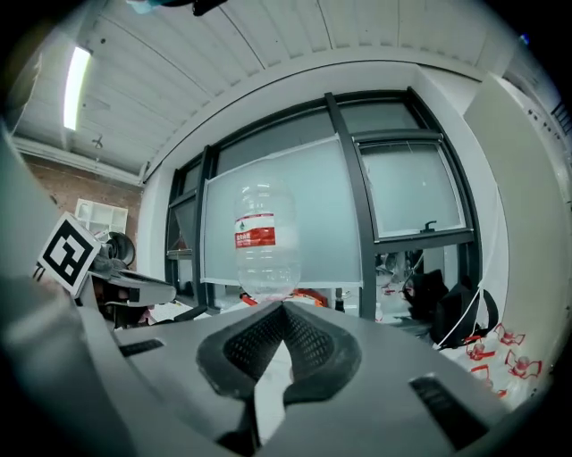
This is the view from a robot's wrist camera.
I want to know how far the spot at x=231, y=147 is from the camera. Use cm.
approximately 153.8 cm
Where in the image do you see the bottle, and how far from the camera (in cm)?
x=264, y=242, 39.8 cm
